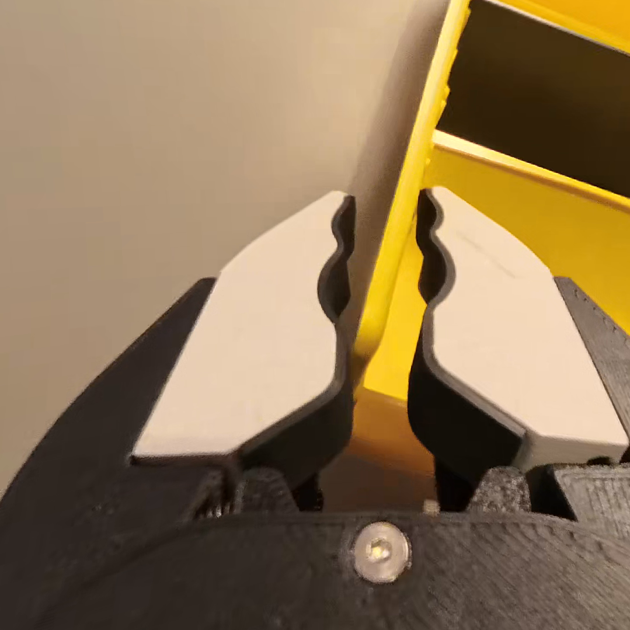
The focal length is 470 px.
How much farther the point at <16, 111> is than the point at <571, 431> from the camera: 143 mm.
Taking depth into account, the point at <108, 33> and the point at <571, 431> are 256 mm apart.
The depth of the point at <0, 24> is 218 mm.
